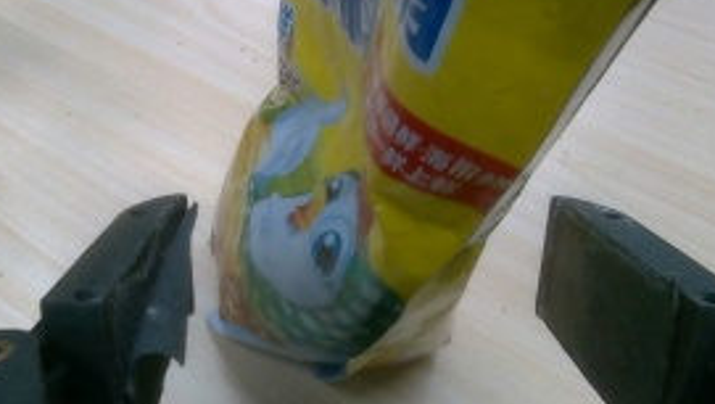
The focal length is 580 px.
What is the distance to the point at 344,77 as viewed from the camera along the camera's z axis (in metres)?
0.121

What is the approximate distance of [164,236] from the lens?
0.282 ft

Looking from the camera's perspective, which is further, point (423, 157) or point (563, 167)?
point (563, 167)

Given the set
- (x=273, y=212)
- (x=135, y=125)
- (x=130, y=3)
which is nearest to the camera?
(x=273, y=212)

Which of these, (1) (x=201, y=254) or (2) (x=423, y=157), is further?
(1) (x=201, y=254)

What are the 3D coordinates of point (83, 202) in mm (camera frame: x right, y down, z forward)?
(-102, 0, 206)

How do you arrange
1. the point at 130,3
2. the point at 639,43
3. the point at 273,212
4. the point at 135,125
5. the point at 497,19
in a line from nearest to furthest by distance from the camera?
the point at 497,19 < the point at 273,212 < the point at 135,125 < the point at 130,3 < the point at 639,43

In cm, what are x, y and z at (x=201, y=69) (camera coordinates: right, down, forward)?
(-7.6, -6.5, 27.4)

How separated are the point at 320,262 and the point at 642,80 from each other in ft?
0.931

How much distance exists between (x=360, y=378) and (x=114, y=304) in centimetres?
12.3

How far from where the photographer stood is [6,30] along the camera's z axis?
27.4 cm

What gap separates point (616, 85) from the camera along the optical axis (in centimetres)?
32.5

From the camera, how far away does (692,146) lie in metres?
0.294

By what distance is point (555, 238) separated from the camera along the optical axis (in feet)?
0.341

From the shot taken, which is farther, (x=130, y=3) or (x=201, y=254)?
(x=130, y=3)

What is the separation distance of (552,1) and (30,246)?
0.610ft

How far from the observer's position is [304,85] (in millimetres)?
148

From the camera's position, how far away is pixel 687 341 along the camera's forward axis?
73mm

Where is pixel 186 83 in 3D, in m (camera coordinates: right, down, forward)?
(-0.082, -0.056, 0.266)

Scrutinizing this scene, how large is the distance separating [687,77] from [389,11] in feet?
1.091

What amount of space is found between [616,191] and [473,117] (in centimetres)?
21.1

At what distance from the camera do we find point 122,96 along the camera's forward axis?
0.251 meters
